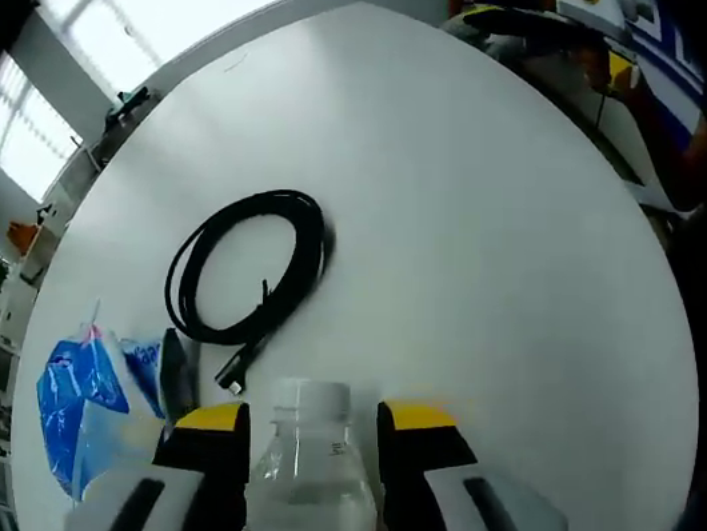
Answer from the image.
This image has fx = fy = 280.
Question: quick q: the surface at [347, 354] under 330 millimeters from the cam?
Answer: yes

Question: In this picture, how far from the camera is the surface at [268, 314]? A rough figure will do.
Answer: Its depth is about 160 millimeters.

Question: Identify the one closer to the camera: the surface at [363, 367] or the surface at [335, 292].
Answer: Going with the surface at [363, 367].

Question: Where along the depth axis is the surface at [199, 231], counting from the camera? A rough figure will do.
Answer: Depth: 223 millimeters.

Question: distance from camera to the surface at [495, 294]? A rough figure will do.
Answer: That's 142 millimeters.

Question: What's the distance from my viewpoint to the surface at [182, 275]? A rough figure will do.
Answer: The depth is 206 millimeters.

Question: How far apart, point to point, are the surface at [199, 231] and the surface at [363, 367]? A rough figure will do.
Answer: It comes to 183 millimeters.

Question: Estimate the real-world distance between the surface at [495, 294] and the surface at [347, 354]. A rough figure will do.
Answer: It's about 88 millimeters.

